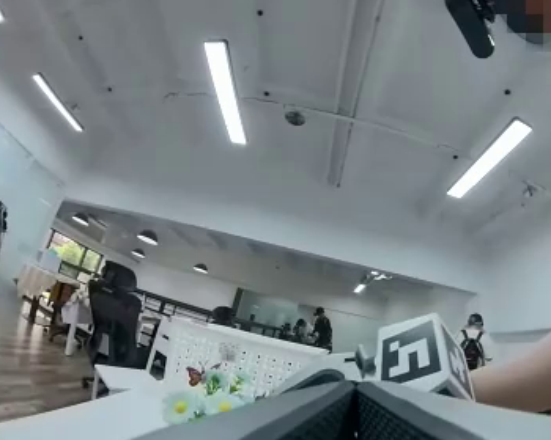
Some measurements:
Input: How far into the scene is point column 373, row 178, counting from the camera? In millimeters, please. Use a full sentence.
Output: Point column 373, row 178 has a depth from the camera of 3406 millimeters.
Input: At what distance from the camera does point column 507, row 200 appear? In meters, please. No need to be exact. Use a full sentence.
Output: Point column 507, row 200 sits 2.32 meters from the camera.
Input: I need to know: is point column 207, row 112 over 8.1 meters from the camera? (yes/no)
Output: no
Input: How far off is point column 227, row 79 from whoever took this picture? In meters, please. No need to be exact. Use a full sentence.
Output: Point column 227, row 79 appears at a camera distance of 2.11 meters.
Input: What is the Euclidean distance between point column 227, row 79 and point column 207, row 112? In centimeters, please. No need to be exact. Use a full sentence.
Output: Point column 227, row 79 and point column 207, row 112 sit about 165 centimeters from each other.
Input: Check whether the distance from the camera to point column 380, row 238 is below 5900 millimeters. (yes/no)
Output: yes
